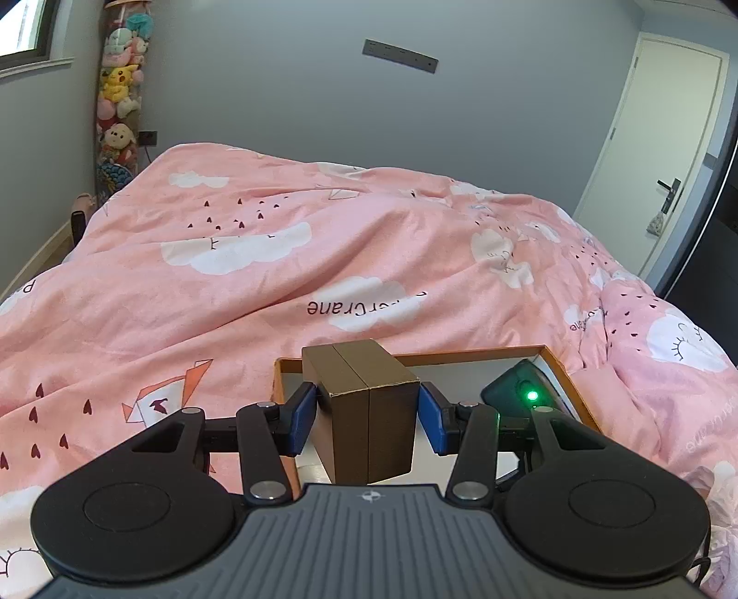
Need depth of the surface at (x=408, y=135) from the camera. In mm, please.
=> 1806
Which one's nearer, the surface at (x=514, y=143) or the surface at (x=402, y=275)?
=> surface at (x=402, y=275)
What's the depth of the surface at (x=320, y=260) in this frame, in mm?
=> 457
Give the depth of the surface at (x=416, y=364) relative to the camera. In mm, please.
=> 305
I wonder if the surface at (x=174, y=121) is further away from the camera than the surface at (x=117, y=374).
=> yes
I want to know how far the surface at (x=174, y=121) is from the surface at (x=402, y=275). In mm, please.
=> 1794
